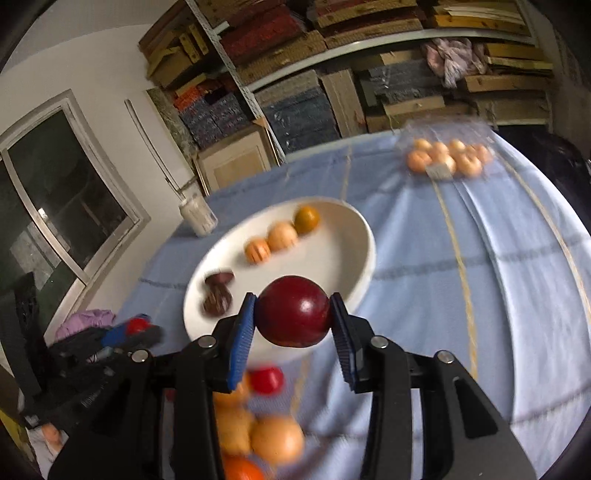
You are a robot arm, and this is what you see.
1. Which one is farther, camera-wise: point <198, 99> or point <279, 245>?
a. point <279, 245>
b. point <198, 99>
b
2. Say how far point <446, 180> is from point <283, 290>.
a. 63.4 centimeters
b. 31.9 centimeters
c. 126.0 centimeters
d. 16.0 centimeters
b
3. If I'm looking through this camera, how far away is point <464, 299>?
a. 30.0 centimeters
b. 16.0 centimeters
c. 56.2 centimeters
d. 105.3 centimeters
b
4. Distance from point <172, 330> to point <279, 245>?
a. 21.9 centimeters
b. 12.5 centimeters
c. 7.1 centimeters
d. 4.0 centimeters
a
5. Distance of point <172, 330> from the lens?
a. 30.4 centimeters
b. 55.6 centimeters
a
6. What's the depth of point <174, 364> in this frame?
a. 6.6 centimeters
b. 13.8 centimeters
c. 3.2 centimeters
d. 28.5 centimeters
a
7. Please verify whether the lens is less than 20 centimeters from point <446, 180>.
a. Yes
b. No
b
